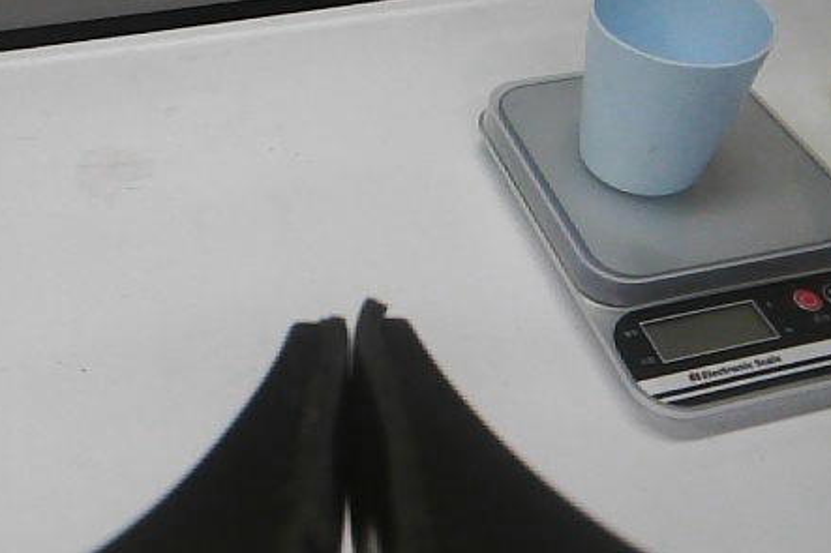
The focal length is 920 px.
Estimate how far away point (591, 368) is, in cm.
39.8
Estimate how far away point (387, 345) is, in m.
0.113
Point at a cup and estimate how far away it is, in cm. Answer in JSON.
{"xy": [678, 45], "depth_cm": 42.7}
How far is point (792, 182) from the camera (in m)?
0.439
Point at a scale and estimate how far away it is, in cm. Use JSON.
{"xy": [736, 293], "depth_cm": 40.6}
